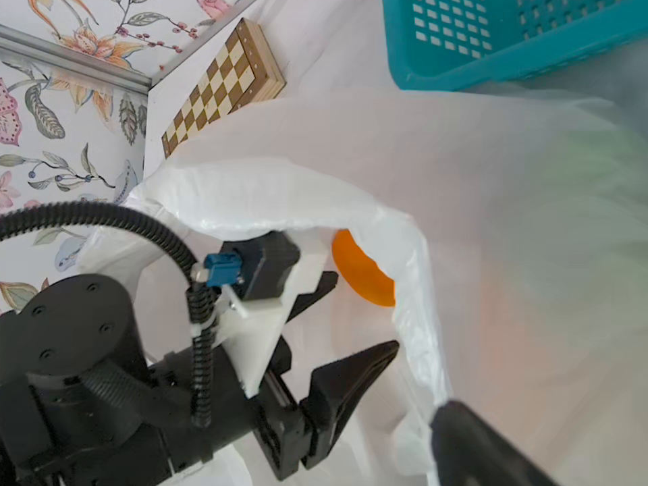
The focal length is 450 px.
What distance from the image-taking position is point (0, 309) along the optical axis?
651 mm

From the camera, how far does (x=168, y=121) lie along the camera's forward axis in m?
0.759

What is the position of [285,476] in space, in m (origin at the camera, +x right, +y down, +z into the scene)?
(-0.026, 0.123, 0.284)

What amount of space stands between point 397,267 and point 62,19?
74.8 centimetres

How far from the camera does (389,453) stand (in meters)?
0.400

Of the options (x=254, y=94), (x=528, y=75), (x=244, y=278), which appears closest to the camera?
(x=244, y=278)

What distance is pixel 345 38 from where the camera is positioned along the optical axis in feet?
1.632

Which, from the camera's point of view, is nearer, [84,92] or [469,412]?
[469,412]

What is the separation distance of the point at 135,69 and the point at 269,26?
38.9 centimetres

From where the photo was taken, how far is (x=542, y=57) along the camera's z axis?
0.265 metres

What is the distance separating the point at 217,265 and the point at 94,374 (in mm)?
71

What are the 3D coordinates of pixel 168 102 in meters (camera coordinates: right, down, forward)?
(-0.283, -0.240, 0.768)

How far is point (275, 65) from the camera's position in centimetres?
56.2

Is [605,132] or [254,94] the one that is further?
[254,94]

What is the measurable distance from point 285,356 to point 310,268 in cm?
6.8

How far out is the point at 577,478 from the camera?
0.293 m

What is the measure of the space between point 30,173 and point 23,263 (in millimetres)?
149

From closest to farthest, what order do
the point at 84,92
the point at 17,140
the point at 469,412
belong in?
the point at 469,412, the point at 17,140, the point at 84,92

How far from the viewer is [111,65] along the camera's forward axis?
2.620 ft

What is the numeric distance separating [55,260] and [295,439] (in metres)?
0.644

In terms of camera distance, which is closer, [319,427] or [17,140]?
[319,427]

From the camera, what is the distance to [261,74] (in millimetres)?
540

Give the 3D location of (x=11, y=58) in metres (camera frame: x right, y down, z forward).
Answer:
(-0.562, -0.308, 0.679)
